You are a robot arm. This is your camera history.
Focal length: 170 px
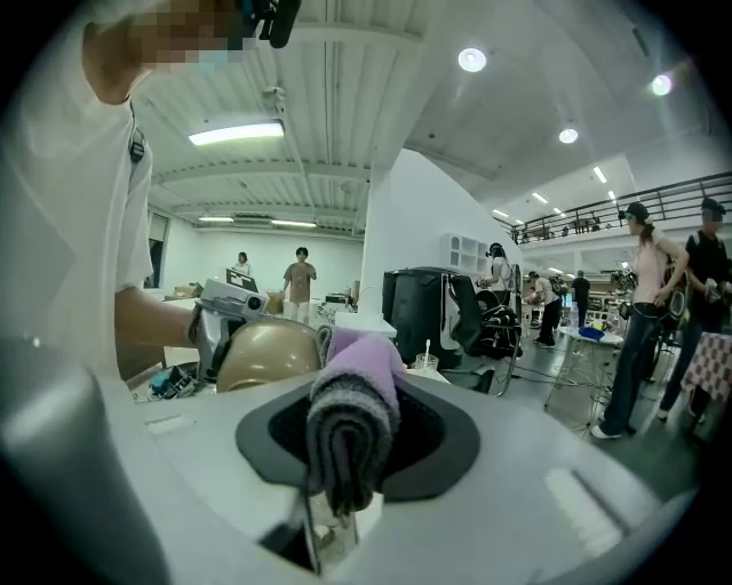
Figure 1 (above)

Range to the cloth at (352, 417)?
7 centimeters
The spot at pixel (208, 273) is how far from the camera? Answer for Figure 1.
473 centimeters
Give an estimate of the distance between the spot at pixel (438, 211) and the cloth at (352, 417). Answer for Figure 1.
350 centimeters
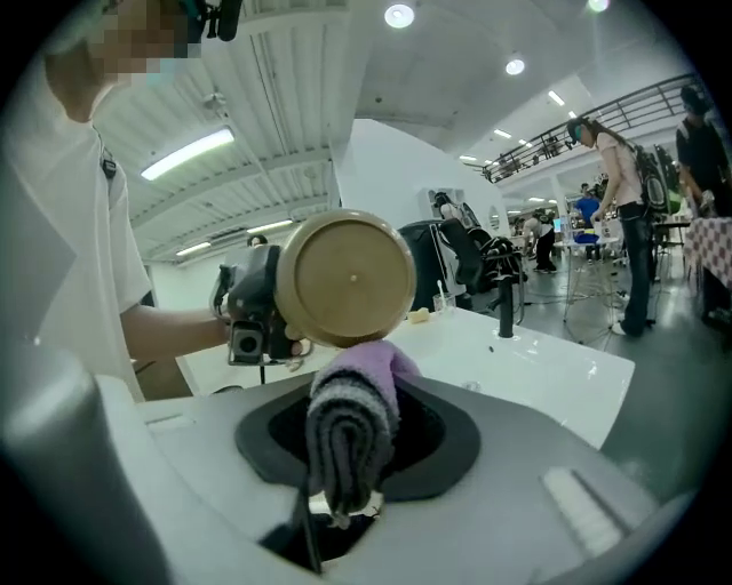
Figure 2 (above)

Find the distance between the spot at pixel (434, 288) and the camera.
164 centimeters
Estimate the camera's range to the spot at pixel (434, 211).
280 centimeters
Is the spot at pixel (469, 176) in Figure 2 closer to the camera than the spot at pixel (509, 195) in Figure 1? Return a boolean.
true
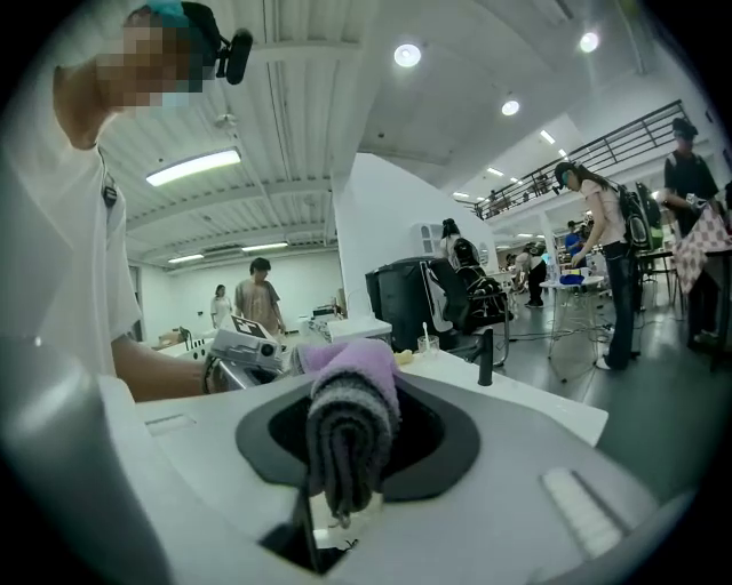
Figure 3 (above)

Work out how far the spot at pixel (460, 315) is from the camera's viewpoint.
127 centimeters
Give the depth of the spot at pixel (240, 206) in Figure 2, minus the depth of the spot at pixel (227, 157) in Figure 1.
122 centimeters
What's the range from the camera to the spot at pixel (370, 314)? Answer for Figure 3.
201 centimeters
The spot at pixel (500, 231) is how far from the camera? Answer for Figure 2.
334 centimeters
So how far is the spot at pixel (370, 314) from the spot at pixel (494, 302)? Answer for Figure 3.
129 centimeters
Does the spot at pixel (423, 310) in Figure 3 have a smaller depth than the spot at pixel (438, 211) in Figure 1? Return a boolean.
true
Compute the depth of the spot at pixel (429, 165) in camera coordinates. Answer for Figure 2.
286 centimeters
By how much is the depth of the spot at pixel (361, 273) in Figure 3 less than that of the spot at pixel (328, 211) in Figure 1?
192 centimeters
